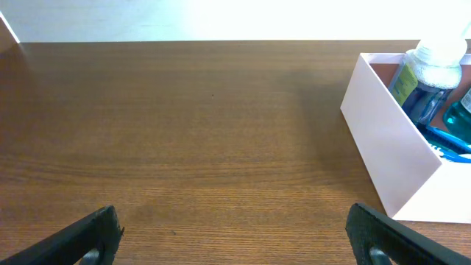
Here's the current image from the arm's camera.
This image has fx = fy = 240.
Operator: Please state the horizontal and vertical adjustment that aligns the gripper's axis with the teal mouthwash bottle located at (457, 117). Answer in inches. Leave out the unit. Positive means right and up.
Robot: [12, -2]
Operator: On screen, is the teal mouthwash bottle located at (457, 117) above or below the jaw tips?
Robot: above
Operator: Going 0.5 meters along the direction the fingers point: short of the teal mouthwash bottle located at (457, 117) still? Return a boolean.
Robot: false
